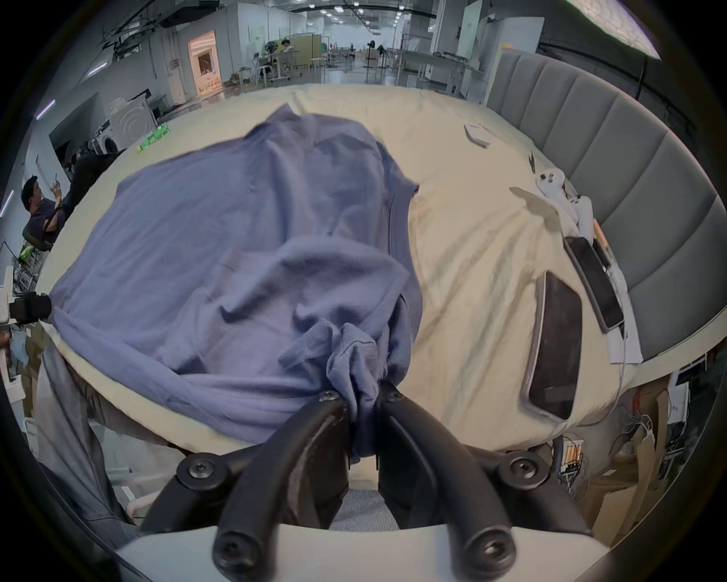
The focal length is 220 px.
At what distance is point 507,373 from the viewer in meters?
0.152

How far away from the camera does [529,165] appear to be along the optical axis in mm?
353

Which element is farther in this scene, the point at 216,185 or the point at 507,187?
the point at 507,187

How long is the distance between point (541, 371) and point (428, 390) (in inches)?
4.70

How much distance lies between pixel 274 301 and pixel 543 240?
0.346 meters

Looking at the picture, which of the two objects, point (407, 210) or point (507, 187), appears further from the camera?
point (507, 187)

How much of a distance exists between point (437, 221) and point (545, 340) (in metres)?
0.174

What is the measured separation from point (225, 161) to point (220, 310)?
0.280m

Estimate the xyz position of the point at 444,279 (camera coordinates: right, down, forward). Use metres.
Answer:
(0.075, -0.011, 0.191)

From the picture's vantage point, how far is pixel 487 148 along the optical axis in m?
0.355

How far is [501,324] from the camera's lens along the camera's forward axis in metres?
0.173

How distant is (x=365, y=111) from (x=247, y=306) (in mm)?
511

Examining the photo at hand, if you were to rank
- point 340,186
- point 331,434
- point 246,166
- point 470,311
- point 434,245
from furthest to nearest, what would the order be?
point 246,166, point 340,186, point 434,245, point 470,311, point 331,434

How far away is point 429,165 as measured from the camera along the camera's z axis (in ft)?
0.934

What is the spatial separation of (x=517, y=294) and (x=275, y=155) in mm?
342

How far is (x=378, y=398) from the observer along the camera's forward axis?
86 mm

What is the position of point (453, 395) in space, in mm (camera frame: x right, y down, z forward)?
(69, 80, 144)

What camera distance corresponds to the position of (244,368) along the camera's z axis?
0.456ft

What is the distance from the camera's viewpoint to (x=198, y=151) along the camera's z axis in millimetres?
297

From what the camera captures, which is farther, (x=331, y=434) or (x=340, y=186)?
(x=340, y=186)

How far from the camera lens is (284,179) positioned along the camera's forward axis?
0.729ft

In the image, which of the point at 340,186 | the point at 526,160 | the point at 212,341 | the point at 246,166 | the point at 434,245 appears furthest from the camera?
the point at 526,160

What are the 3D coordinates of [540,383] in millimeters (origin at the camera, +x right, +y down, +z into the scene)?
(165, 86, 143)
